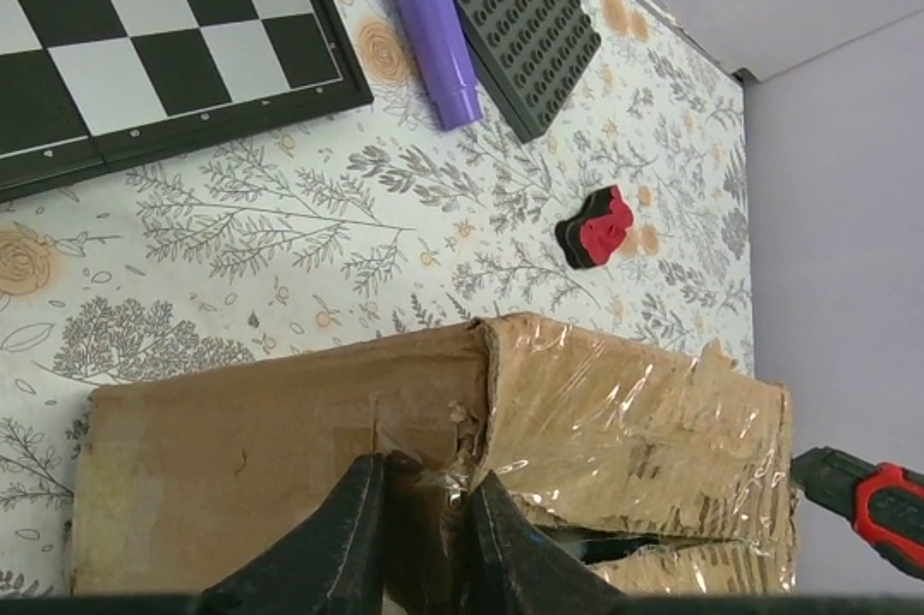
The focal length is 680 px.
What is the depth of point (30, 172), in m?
0.259
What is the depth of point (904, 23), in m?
0.685
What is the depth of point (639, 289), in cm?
58.1
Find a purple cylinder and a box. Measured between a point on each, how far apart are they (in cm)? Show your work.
Purple cylinder: pixel (462, 109), depth ≈ 41.9 cm
Box: pixel (615, 435), depth ≈ 16.8 cm
Offset across the image ≈ 19.2 cm
Depth offset = 41.9 − 16.8 = 25.1 cm
Total distance = √(offset across the image² + depth offset²) = √(19.2² + 25.1²) = 31.6 cm
